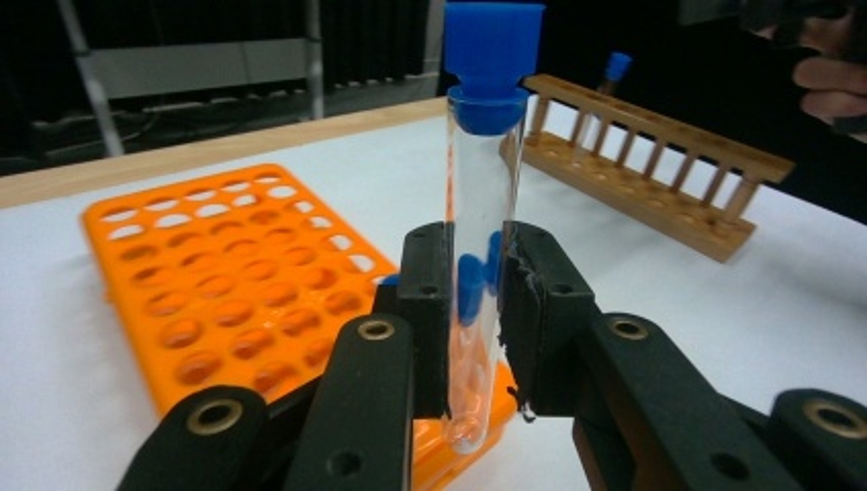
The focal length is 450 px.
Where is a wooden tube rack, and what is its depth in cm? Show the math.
Position in the image: (712, 230)
Edge pixels: (626, 214), (661, 116)
Size in the image = √((661 - 626)² + (214 - 116)²) = 104 px
True size ≈ 9.1 cm
Depth = focal length × true size / size in the image = 450 × 9.1 / 104 = 39.4 cm
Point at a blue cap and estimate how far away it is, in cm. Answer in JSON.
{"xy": [618, 60], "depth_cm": 39.2}
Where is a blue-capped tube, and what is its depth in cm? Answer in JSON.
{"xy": [491, 29], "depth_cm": 6.0}
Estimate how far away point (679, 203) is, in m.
0.418
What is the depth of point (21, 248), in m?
0.290
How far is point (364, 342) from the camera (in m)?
0.068
